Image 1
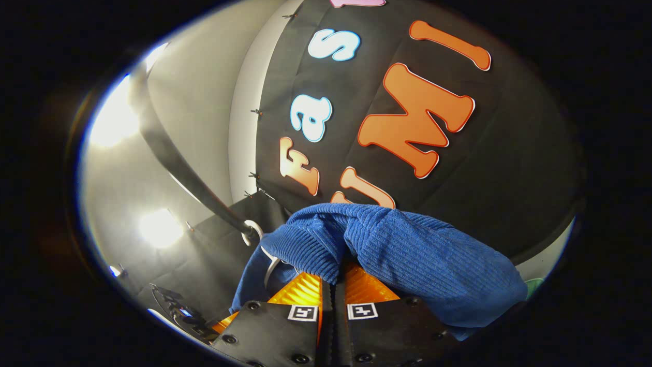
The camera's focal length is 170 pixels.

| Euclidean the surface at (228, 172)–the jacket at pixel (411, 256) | 246.0 centimeters |
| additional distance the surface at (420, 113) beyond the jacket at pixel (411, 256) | 33.7 centimeters |
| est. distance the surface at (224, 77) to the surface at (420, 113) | 181.4 centimeters |
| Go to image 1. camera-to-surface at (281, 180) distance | 102.2 centimeters |
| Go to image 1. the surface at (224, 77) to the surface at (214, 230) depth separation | 21.5 centimeters |
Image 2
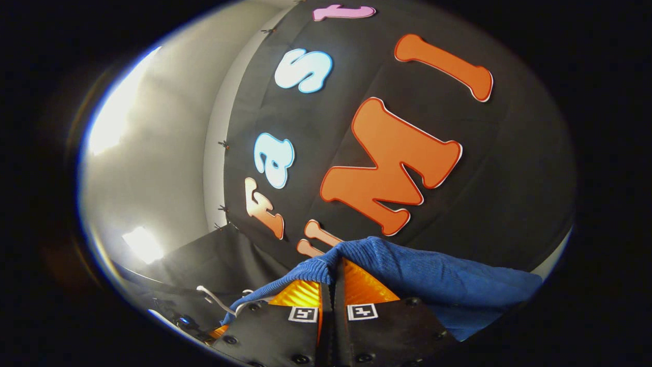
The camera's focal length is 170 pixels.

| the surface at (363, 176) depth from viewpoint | 47.4 centimeters |
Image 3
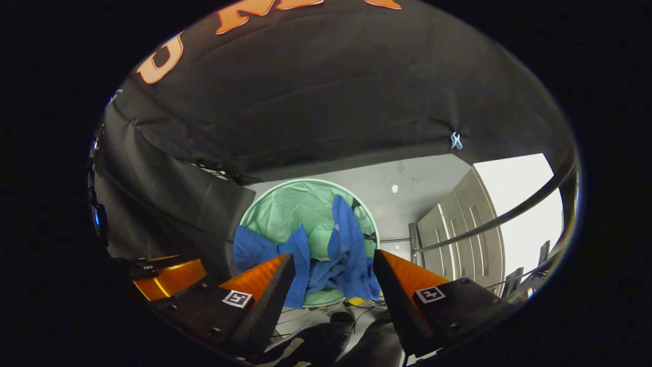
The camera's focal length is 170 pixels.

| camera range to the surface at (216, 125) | 66.5 centimeters |
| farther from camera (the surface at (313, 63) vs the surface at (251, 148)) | the surface at (251, 148) |
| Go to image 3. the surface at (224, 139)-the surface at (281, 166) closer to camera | the surface at (224, 139) |
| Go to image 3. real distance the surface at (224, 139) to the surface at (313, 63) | 63.7 centimeters |
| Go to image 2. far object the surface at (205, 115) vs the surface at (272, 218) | the surface at (205, 115) |
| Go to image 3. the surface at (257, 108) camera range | 64.0 centimeters |
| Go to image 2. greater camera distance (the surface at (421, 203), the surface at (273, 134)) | the surface at (273, 134) |
